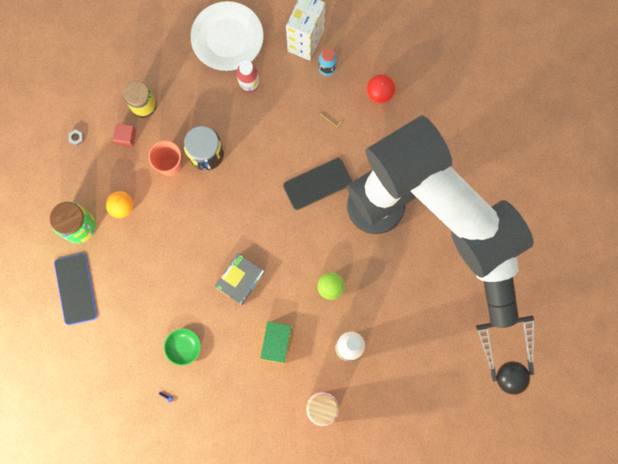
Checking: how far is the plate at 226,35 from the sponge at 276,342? 76 centimeters
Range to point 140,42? 220 centimeters
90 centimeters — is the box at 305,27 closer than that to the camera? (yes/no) No
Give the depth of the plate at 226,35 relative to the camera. 220 centimeters
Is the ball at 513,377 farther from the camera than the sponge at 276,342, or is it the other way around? The sponge
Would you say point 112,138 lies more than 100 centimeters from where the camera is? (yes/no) Yes
